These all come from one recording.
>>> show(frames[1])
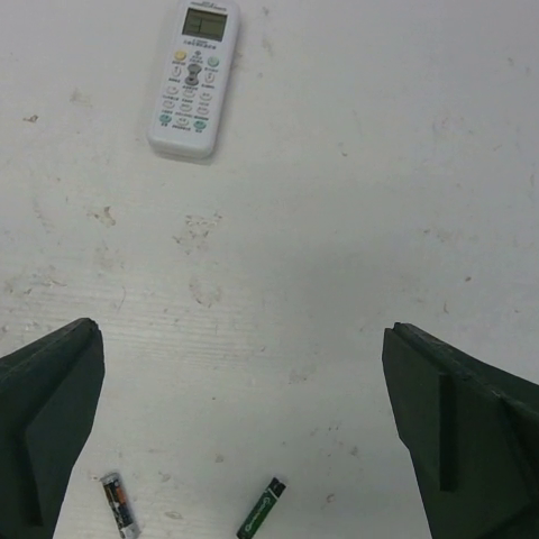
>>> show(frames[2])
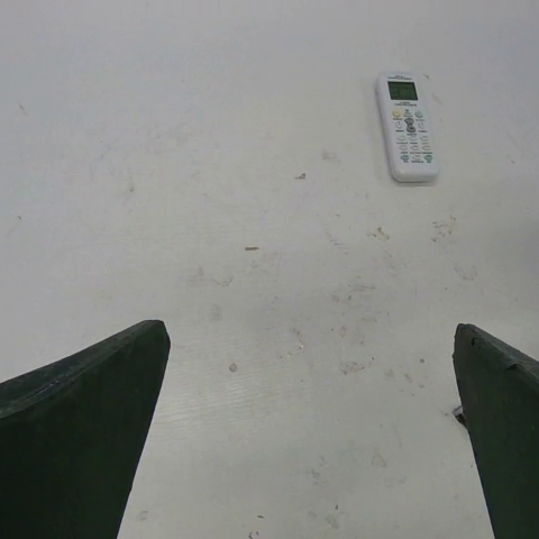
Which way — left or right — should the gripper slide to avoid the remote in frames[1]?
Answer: right
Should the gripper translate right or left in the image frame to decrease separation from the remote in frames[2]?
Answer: right
